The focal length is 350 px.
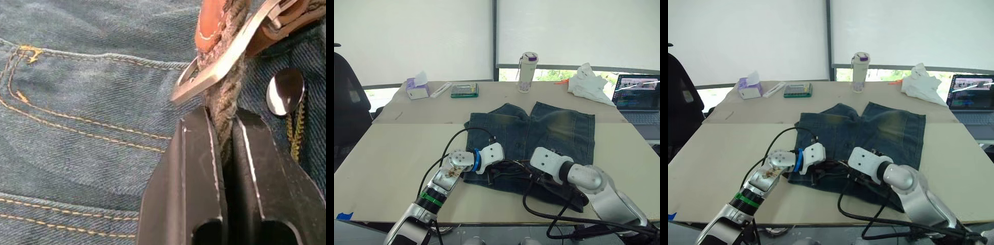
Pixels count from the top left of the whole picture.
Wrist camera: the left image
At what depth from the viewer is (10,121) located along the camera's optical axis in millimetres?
162

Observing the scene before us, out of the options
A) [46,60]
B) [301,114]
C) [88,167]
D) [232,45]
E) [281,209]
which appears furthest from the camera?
[46,60]

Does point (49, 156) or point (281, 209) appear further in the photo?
point (49, 156)

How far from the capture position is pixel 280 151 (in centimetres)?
7.2

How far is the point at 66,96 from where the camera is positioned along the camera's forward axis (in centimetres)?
16.1

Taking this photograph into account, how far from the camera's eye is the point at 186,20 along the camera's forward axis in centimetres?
17.1

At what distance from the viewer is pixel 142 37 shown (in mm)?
172

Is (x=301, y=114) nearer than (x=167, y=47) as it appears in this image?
Yes

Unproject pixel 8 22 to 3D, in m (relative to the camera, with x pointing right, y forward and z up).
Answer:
(-0.089, 0.204, 0.057)

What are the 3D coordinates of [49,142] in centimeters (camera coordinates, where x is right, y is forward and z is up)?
(-4.7, 15.0, -0.8)

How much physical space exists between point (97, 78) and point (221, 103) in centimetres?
9.2

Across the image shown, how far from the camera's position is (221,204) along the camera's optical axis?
62 mm

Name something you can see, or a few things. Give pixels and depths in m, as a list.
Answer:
- braided belt [226, 92]: 0.083 m
- buckle [239, 47]: 0.083 m
- round metal button [284, 92]: 0.114 m

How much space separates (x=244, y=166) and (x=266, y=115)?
52 millimetres

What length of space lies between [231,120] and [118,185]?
65mm

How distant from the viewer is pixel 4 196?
0.476ft

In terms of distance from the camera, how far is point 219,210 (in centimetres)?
6.1
